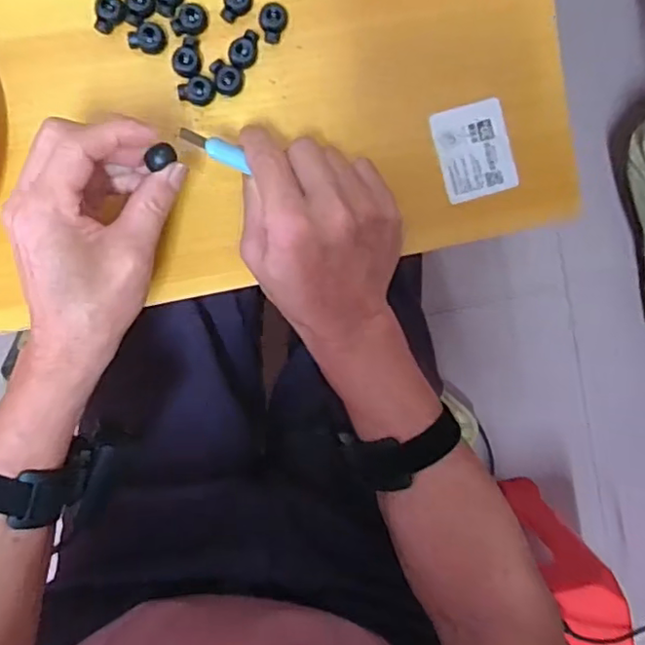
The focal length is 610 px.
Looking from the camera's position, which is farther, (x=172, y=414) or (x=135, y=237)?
(x=172, y=414)

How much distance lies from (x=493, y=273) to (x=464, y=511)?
0.57 m

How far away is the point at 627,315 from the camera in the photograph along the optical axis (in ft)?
2.96

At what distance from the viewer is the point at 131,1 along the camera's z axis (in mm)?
364

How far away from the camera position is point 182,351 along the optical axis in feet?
1.60

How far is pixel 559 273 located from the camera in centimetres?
89.2

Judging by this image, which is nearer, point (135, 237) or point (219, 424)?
point (135, 237)

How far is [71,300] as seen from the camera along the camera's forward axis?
0.31 m

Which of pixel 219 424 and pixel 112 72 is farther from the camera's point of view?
pixel 219 424

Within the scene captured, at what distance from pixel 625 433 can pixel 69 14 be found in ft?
2.93

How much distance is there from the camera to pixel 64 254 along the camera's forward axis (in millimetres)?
298

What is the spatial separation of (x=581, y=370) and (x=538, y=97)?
60.0 centimetres

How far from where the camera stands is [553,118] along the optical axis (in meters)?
0.40

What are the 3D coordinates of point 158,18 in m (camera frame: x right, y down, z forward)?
(-0.099, -0.182, 0.369)

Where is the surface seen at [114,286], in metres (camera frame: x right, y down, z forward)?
(-0.110, -0.019, 0.318)

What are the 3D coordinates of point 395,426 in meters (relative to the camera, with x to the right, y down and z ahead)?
(0.046, 0.066, 0.385)

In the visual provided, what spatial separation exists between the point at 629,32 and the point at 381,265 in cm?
72.5

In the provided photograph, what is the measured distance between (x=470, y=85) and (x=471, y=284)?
515mm

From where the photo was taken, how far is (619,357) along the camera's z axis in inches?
35.74

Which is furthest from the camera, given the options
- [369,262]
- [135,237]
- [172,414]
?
[172,414]

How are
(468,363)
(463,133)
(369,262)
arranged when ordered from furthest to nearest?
(468,363) > (463,133) > (369,262)

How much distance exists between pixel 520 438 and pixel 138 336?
25.17 inches

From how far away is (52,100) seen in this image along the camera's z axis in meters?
0.37
